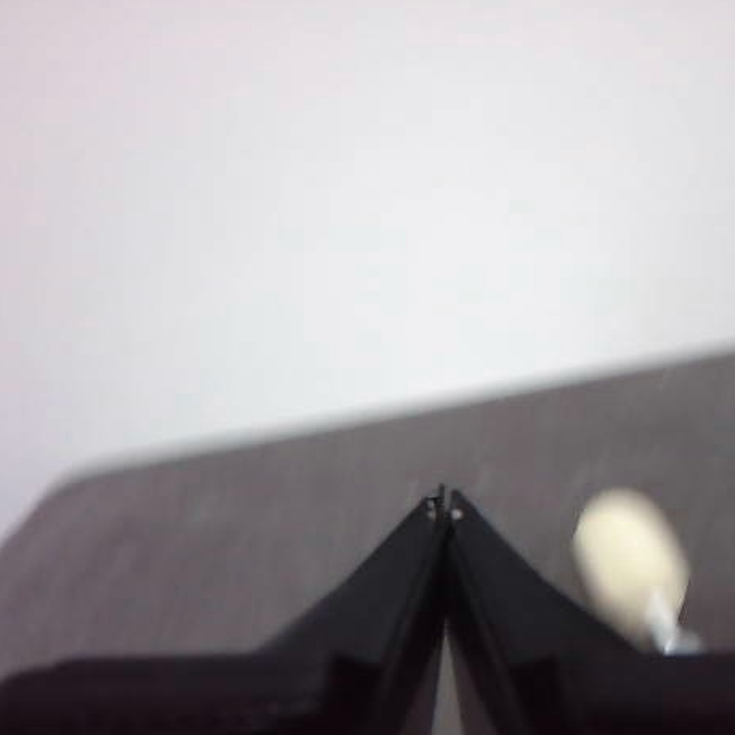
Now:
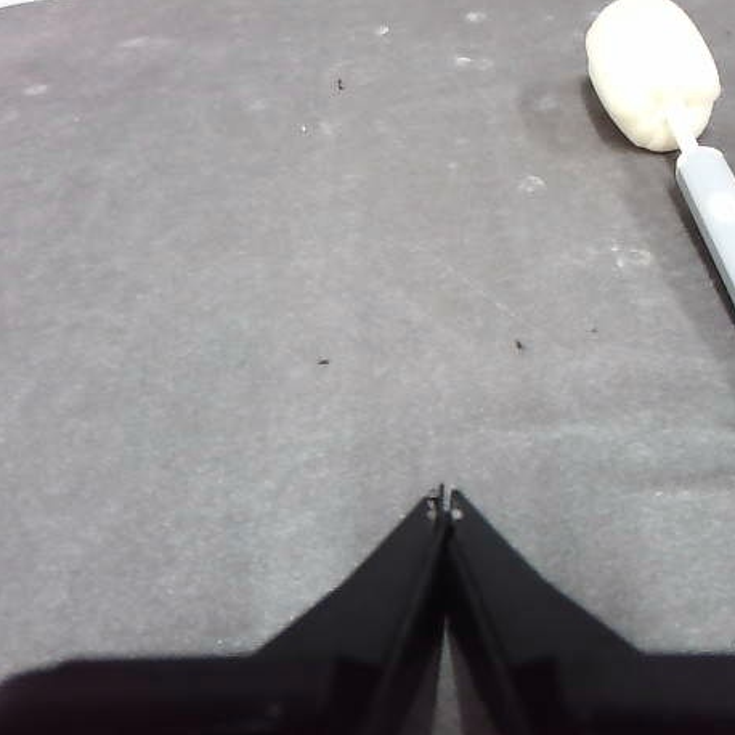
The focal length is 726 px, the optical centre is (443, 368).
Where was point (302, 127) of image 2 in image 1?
hidden
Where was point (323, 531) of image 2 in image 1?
out of view
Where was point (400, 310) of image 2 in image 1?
out of view
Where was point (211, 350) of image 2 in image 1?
out of view
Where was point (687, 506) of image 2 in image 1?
out of view
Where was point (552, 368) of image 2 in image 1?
out of view
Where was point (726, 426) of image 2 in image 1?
out of view
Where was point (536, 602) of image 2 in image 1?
on the gripper
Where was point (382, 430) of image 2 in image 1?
out of view
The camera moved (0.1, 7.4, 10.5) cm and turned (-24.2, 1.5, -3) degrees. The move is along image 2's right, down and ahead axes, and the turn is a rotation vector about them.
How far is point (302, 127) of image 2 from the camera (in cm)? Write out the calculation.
In image 1: hidden, so can't triangulate
Estimated depth: about 40.9 cm
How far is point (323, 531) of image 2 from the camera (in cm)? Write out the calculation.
In image 1: out of view, so can't triangulate
Estimated depth: about 21.7 cm
